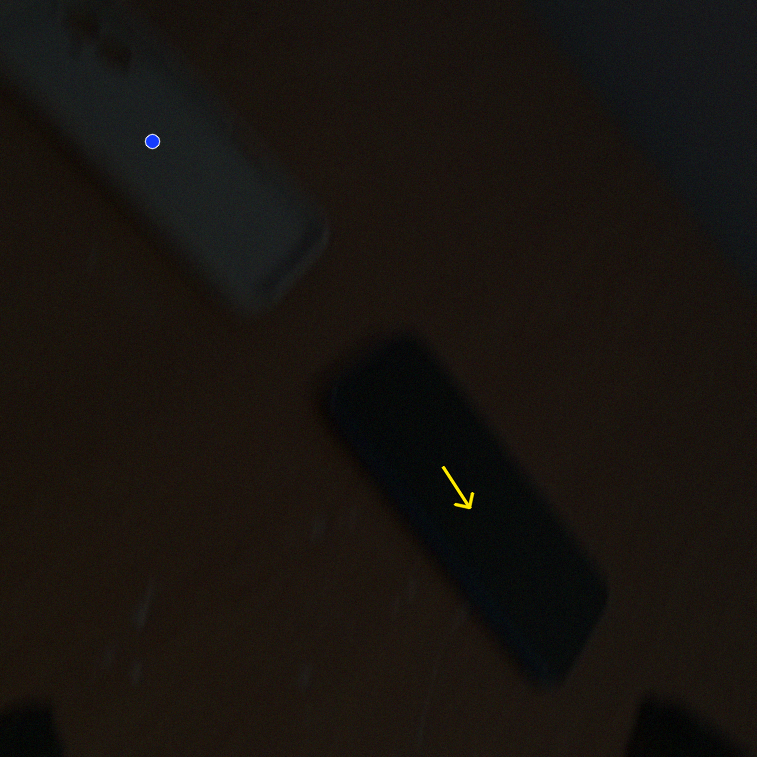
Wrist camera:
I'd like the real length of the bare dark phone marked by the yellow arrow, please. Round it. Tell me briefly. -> Roughly 15 cm.
